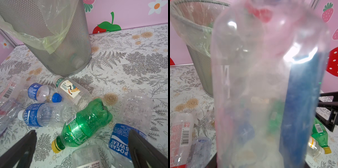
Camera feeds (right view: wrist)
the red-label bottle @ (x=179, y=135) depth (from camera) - 10.5 inches.
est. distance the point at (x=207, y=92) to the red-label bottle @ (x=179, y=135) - 7.4 inches.
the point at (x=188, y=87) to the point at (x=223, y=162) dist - 18.2 inches.
